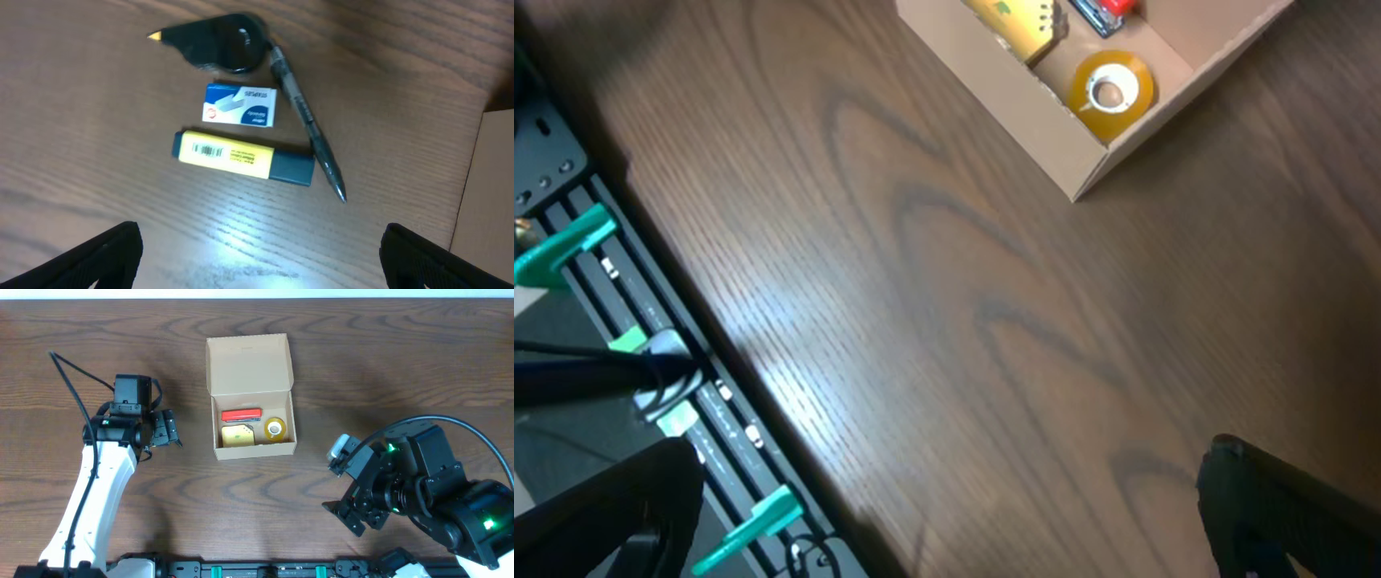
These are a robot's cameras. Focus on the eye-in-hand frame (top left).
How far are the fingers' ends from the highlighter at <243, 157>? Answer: 0.113 m
